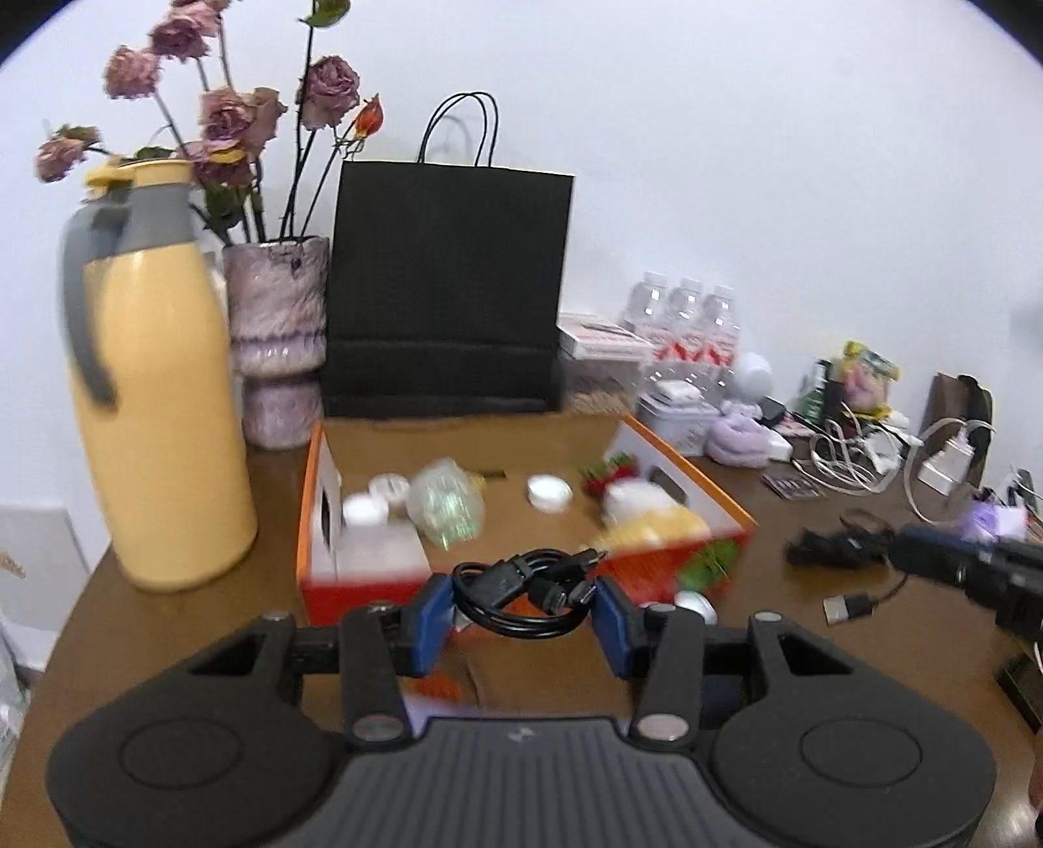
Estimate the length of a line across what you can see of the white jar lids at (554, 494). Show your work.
Physical size ≈ 4.4 cm
Endpoints: (527, 494), (573, 494)
Size in the image = 573 − 527 = 46 px
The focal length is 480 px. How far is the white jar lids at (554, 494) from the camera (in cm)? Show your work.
Distance = focal length × physical size / size in the image = 480 × 4.4 / 46 = 45.9 cm
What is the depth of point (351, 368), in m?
0.491
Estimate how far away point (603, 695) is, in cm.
27.6
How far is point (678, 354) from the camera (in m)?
0.634
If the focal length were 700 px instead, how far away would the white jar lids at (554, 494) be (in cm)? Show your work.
Distance = focal length × physical size / size in the image = 700 × 4.4 / 46 = 67.0 cm
